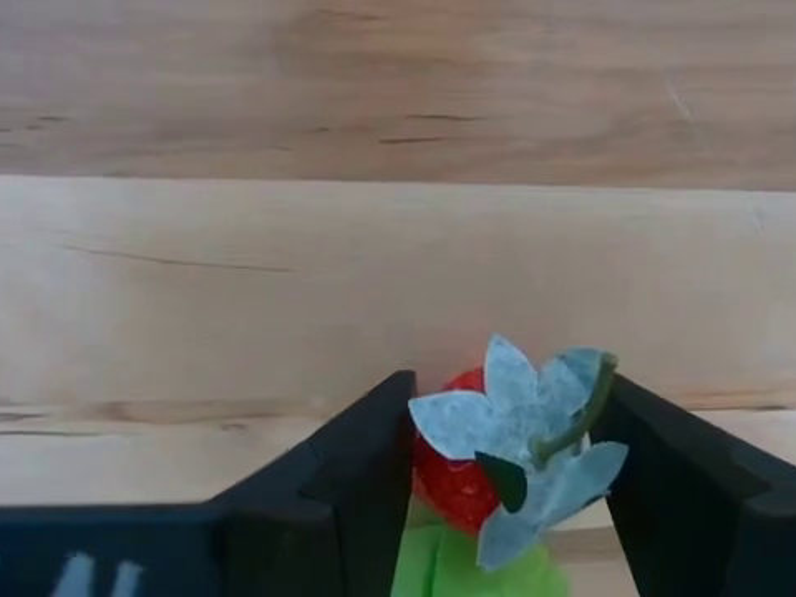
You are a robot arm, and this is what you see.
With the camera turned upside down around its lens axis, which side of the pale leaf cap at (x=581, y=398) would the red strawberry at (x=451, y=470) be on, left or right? right
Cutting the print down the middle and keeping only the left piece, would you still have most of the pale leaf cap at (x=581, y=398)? no
